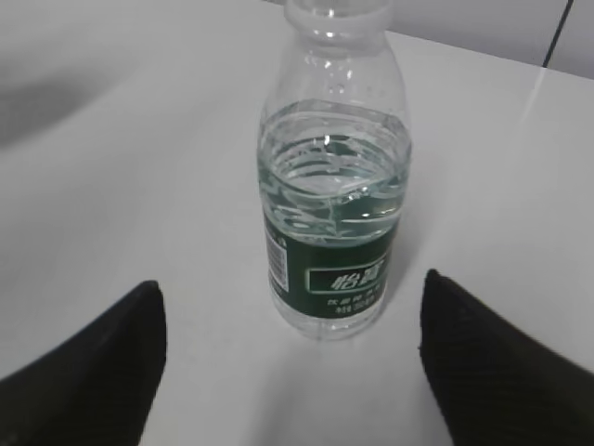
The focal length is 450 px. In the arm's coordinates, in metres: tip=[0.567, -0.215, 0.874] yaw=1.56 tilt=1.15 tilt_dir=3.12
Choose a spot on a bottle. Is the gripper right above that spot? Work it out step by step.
Bottle: pixel (335, 144)
Where the gripper would land: (289, 427)
Gap right in the image ≈ 0.015 m
Gap up in the image ≈ 0.060 m
Image right, in the arm's axes = (cos(yaw), sin(yaw)) = (cos(1.56), sin(1.56)) = (0.011, 1.000)
Image up, in the arm's axes = (-sin(yaw), cos(yaw)) = (-1.000, 0.011)
Move = gap right × image right + gap up × image up = 0.015 × (0.011, 1.000) + 0.060 × (-1.000, 0.011) = (-0.060, 0.016) m
Goal = tip + move = (0.567, -0.215) + (-0.060, 0.016) = (0.507, -0.199) m
Length of the move = √((-0.060)² + 0.016²) = 0.062 m
Lined up (within 0.02 m)? 0.062 ≥ 0.02, so no
